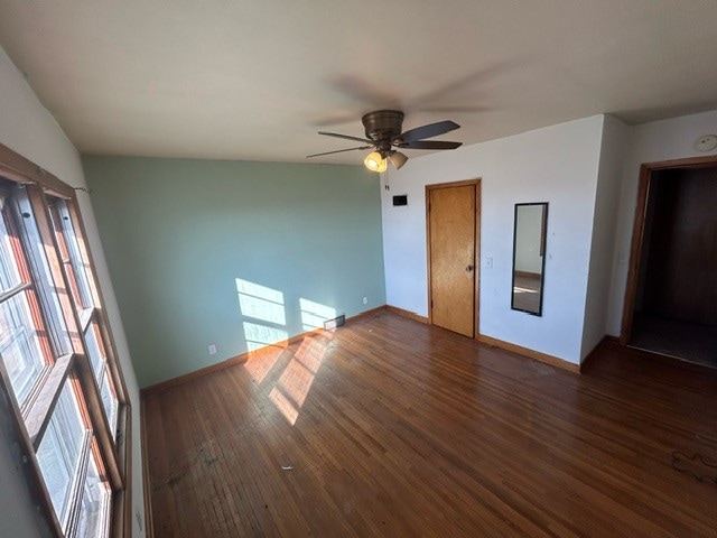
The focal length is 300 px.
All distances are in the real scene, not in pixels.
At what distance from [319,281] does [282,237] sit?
0.84 meters

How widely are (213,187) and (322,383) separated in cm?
246

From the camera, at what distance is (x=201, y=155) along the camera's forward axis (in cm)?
307

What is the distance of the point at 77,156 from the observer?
2504 mm

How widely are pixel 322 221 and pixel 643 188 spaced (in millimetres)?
3668

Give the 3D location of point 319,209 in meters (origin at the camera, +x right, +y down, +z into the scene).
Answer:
(-0.54, -0.84, 4.20)

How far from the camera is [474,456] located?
85.4 inches

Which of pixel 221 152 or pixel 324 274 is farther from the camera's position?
pixel 324 274

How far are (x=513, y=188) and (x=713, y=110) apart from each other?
163cm

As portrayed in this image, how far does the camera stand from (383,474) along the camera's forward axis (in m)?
2.08

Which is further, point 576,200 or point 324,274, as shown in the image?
point 324,274

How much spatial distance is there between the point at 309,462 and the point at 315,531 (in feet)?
1.62

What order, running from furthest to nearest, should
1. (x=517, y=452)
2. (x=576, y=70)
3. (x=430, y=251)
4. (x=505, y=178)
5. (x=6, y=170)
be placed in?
(x=430, y=251), (x=505, y=178), (x=517, y=452), (x=576, y=70), (x=6, y=170)

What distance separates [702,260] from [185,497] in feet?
19.5

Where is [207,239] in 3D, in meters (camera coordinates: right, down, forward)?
(-1.69, -0.33, 3.36)

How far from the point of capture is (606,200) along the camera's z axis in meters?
2.93

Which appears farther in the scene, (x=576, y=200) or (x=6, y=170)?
(x=576, y=200)

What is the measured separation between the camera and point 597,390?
9.05 ft

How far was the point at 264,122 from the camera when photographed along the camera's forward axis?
2.20 m

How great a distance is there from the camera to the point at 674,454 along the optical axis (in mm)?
2068

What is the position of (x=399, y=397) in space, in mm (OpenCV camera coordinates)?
(392, 1231, 2871)

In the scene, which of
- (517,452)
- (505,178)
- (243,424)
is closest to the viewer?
(517,452)

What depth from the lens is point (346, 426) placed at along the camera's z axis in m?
2.55
